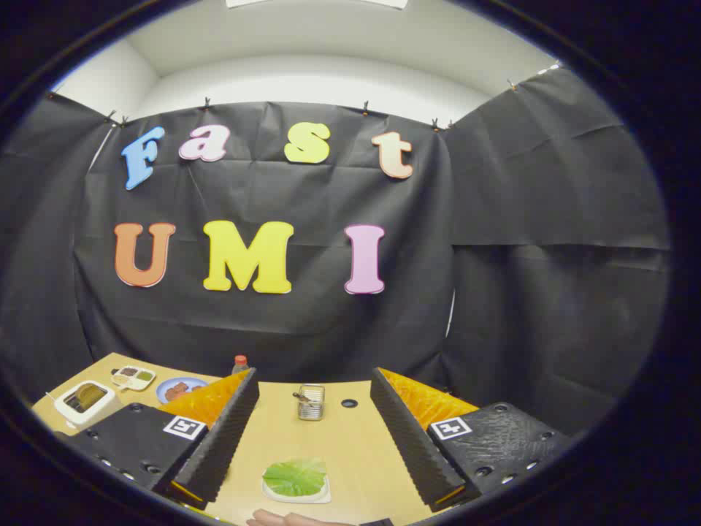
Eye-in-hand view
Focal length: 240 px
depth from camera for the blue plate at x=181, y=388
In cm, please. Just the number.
50.4
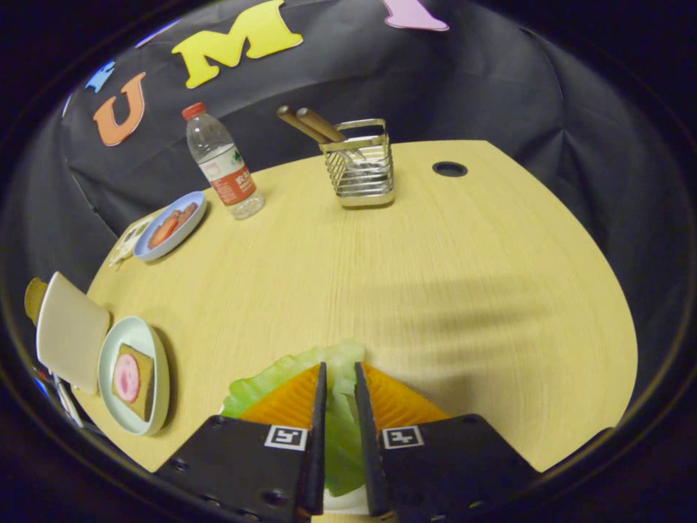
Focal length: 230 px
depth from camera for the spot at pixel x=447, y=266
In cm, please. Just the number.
19.7
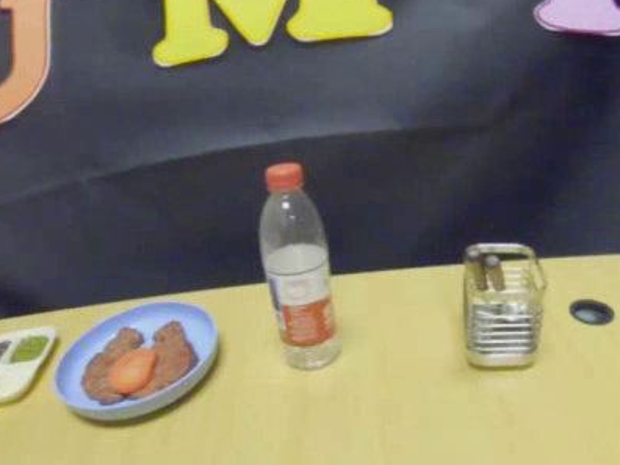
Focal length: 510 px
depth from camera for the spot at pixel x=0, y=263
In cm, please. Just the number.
78.5
